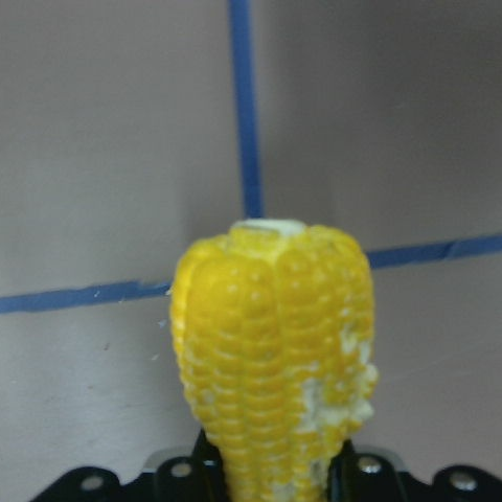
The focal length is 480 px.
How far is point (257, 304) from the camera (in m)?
0.110
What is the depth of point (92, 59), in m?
0.228
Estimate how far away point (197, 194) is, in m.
0.242
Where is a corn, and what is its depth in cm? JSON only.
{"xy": [272, 297], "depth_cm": 11.0}
